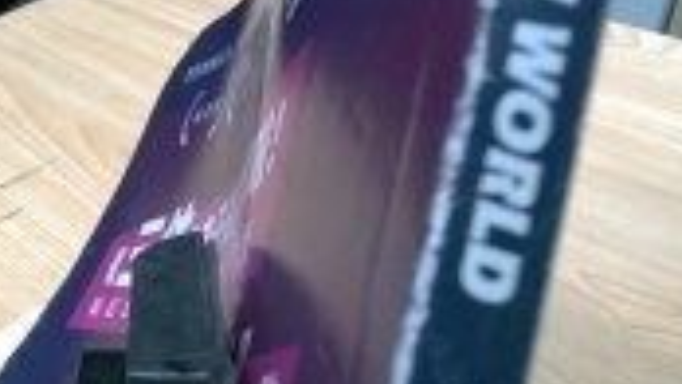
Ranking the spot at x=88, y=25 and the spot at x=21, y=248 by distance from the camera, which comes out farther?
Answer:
the spot at x=88, y=25
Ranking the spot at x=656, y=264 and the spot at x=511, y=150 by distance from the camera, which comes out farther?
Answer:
the spot at x=656, y=264
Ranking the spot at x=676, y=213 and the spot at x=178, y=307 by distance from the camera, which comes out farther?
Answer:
the spot at x=676, y=213
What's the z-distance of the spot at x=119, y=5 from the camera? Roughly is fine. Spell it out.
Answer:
nineteen inches
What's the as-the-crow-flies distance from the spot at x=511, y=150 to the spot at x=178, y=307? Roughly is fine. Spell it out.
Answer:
two inches
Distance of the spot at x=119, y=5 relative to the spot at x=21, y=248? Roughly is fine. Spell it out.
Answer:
nine inches
